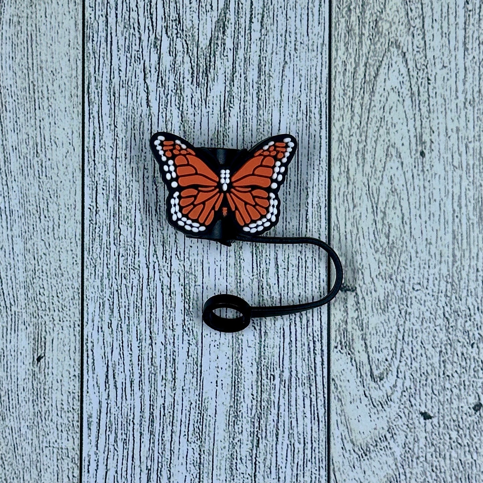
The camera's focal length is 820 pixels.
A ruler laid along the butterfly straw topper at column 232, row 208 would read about 4.9 cm.
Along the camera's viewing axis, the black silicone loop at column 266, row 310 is 19.1 cm out.
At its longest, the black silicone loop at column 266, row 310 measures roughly 3.4 cm.
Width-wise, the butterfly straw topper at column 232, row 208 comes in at 3.1 cm.
